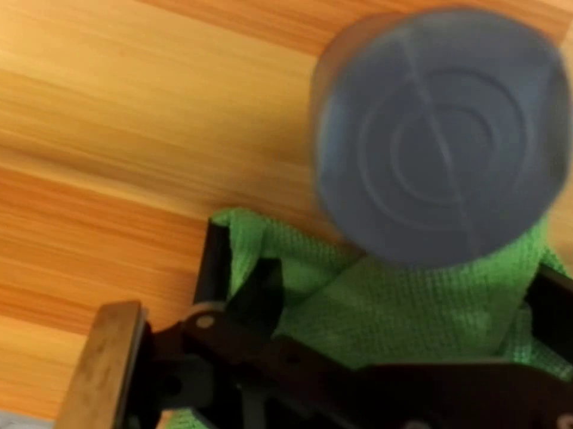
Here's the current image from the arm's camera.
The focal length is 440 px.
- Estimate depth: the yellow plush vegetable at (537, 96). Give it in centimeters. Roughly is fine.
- The camera can't see the yellow plush vegetable from here.
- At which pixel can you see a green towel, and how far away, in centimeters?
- (402, 322), 14 cm
